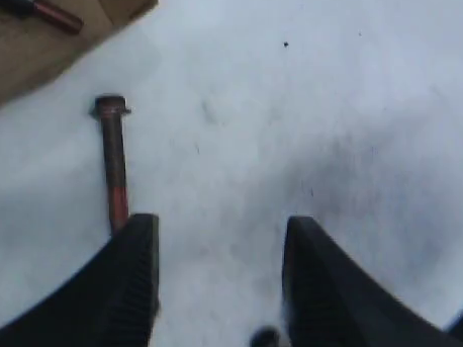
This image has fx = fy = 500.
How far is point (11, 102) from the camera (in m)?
0.230
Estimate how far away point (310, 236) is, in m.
0.103
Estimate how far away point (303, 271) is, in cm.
10.0
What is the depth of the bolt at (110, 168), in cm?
24.2
